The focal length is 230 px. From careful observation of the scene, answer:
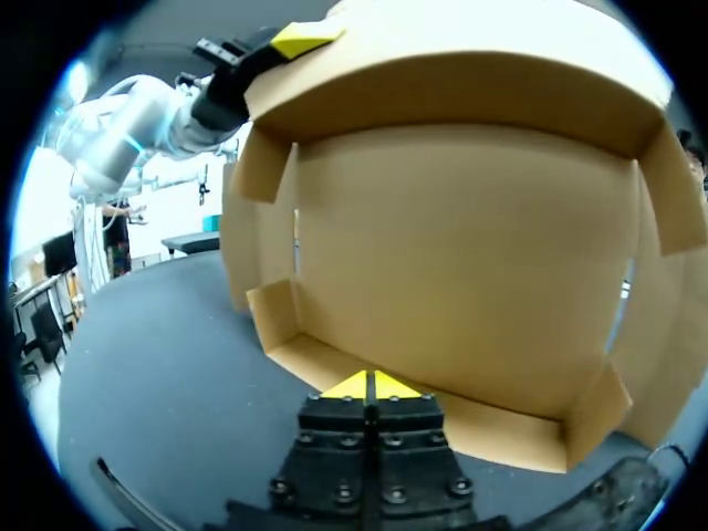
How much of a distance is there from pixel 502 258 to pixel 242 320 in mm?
205

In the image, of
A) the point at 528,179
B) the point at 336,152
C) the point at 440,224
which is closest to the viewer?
the point at 528,179

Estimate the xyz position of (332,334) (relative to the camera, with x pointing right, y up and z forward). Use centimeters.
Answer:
(-2.6, -3.4, 15.3)

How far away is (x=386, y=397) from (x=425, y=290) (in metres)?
0.052

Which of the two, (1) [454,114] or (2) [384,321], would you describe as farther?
(2) [384,321]

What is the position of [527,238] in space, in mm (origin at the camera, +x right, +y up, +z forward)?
(63, 18, 76)

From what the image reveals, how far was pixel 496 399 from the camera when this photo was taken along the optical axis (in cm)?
9.8

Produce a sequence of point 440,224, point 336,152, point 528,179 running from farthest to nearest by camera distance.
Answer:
point 336,152
point 440,224
point 528,179

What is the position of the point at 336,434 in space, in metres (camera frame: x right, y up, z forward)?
(-0.012, -0.052, 0.068)

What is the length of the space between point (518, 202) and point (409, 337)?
0.278ft

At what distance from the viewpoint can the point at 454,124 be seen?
8.1 centimetres

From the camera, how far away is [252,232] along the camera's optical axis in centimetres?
17.1

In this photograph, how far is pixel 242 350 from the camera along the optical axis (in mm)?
144

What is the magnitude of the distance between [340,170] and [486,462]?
16.3cm

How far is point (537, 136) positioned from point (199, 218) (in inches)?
109.99

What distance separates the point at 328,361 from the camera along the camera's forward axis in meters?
0.143

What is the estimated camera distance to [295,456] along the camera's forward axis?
5.4 centimetres

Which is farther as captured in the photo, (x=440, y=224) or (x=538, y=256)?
(x=440, y=224)

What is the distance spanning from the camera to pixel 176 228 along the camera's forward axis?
67.11 inches

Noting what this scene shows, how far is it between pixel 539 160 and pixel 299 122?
4.64 inches

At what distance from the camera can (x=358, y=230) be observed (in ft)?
0.396

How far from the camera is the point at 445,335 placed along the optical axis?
108 mm
